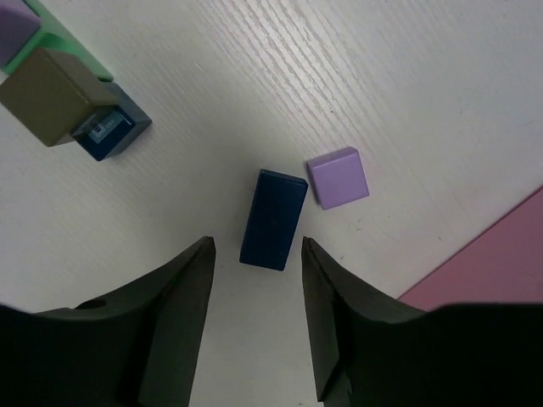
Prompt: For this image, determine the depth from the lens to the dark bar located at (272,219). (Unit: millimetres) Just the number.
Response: 203

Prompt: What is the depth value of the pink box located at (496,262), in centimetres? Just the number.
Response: 23.2

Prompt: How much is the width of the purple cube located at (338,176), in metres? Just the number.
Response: 0.031

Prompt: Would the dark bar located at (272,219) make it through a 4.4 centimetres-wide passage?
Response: Yes

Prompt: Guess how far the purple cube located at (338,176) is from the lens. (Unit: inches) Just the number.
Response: 7.7

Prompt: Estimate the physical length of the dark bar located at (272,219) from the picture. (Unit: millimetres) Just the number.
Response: 61

